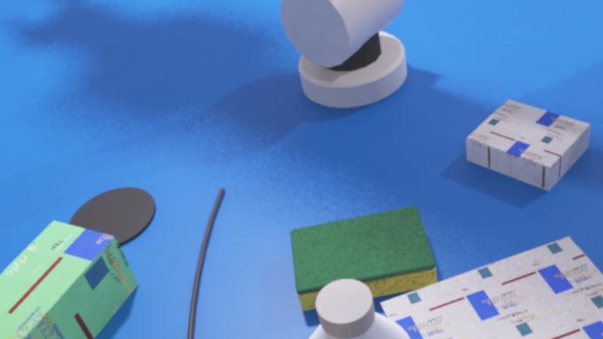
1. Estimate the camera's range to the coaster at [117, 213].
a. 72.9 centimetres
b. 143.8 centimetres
a
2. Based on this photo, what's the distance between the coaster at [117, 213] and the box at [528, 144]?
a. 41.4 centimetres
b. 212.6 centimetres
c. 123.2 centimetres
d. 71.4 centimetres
a
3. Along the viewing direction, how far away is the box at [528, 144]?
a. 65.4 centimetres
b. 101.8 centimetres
a
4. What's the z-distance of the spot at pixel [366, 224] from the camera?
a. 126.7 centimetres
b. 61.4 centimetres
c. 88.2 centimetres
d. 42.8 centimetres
b
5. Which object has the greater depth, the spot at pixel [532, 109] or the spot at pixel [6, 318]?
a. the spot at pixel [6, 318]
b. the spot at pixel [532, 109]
b
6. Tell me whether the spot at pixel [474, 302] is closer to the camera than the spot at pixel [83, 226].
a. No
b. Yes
b
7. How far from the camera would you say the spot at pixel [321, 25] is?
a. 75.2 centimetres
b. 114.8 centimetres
a
